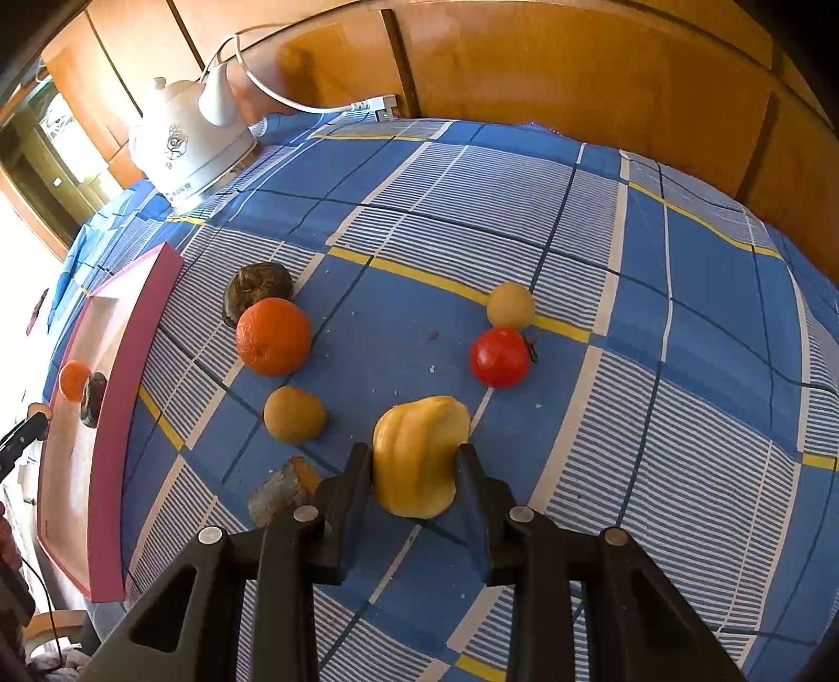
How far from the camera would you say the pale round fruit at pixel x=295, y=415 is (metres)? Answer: I'd say 0.132 m.
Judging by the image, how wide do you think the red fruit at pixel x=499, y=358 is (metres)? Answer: Best guess: 0.025 m.
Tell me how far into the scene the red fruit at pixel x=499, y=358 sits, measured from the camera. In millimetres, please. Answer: Maybe 128 mm.
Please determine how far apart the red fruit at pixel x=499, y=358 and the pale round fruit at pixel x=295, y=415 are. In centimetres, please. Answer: Straight line: 8.9 cm.
